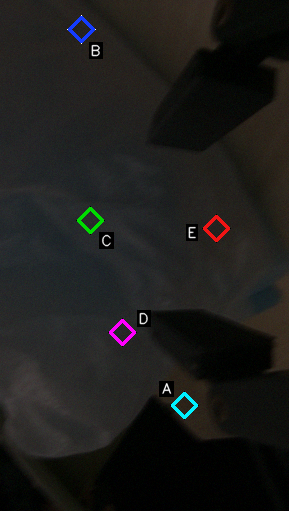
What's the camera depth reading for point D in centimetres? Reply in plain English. The distance from the camera to point D is 12.0 centimetres.
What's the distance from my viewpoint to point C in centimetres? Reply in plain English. From where the picture was taken, point C is about 11.2 centimetres away.
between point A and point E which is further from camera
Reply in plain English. Ranking point A and point E by depth, the farther comes out as point A.
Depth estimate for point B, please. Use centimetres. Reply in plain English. The camera sees point B at a depth of 14.4 centimetres.
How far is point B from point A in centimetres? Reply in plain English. Taking depth into account, point B and point A are 54.0 centimetres apart.
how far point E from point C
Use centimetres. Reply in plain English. A straight line from point E to point C would be 7.1 centimetres long.
